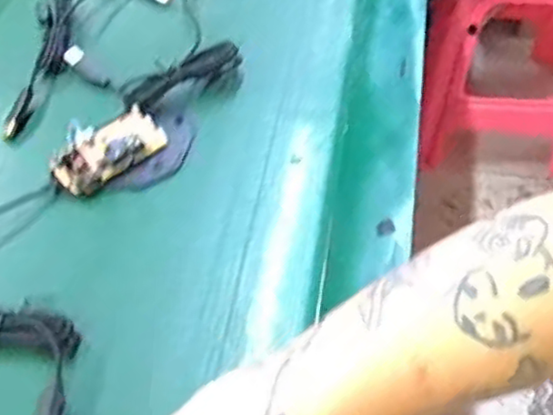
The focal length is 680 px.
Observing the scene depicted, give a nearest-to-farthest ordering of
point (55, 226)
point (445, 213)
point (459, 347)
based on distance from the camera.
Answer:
point (459, 347) → point (55, 226) → point (445, 213)

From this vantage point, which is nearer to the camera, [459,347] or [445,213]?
[459,347]

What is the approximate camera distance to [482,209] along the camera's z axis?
4.694ft

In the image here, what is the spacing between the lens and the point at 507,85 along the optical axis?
1.841 meters

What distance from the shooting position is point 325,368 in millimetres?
279

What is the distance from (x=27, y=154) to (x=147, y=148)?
9.7cm

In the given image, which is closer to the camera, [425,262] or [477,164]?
[425,262]

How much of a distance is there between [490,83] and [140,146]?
1.522 meters

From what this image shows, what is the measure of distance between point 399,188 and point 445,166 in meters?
1.070

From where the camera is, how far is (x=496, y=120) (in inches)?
53.49

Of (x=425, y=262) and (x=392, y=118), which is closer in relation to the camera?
(x=425, y=262)

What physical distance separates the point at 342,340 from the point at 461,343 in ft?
0.161

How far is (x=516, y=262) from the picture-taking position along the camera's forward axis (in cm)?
28.4

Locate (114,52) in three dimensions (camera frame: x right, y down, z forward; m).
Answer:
(-0.139, -0.133, 0.588)

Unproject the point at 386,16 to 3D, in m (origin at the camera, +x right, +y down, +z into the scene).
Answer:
(0.097, -0.168, 0.604)

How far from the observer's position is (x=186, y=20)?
0.607 metres

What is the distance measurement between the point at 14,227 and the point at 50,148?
0.078 m

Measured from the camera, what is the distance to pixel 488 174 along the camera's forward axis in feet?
4.829

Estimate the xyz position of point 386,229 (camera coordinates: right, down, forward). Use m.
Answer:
(0.073, 0.015, 0.448)

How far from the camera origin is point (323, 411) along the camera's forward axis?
0.271 metres

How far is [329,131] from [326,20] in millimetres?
134

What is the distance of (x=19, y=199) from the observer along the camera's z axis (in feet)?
1.610

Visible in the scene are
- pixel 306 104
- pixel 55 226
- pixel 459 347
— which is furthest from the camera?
pixel 306 104
